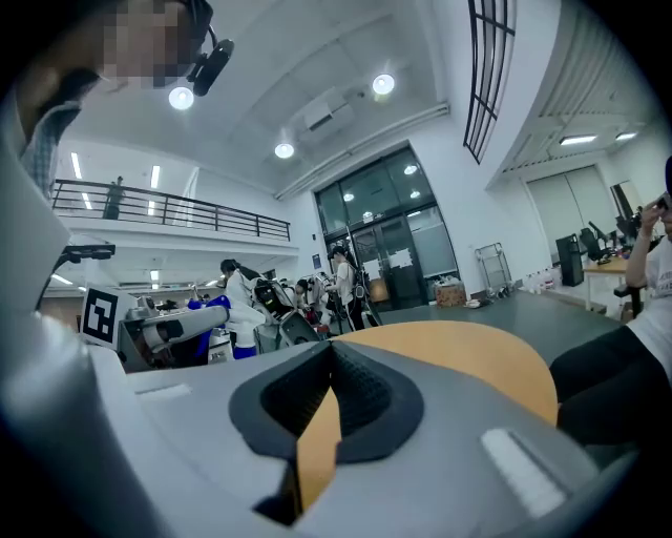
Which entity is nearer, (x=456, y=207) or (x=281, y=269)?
(x=456, y=207)

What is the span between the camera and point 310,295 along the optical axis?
3.466 meters

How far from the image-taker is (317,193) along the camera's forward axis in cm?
425.8

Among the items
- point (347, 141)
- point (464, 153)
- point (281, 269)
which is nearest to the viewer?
point (464, 153)

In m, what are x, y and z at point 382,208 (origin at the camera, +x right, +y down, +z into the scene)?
(1.044, -1.273, 3.384)

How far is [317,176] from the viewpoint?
3808 millimetres

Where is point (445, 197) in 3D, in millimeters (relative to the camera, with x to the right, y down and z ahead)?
(2057, -1281, 2506)

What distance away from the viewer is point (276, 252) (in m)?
3.756

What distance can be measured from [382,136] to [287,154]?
2162 millimetres

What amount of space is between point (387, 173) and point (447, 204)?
1532 millimetres

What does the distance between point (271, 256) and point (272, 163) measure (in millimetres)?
2447

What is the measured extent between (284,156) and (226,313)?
3938 mm

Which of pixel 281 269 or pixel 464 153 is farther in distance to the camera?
pixel 281 269

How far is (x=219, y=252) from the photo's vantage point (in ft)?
9.147

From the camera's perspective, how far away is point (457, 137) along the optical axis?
7.200 feet

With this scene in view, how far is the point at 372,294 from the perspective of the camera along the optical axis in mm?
3490

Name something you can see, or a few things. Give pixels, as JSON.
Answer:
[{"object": "tabletop", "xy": [473, 352]}]

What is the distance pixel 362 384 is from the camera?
0.238 ft
